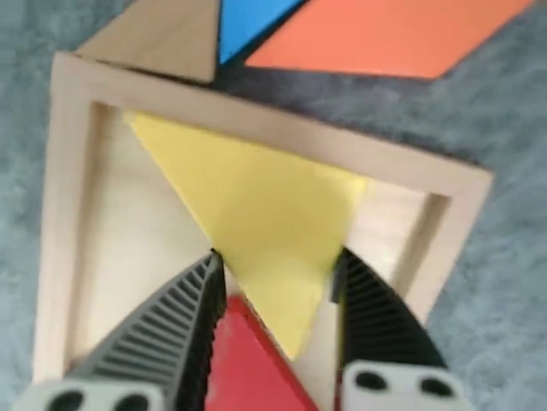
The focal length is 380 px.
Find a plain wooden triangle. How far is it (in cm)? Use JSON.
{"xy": [162, 38], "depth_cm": 9.4}
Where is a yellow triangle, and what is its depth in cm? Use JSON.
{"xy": [256, 200], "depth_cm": 11.2}
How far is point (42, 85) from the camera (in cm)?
10.6
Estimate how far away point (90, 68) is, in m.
0.097
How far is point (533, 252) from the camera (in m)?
0.124
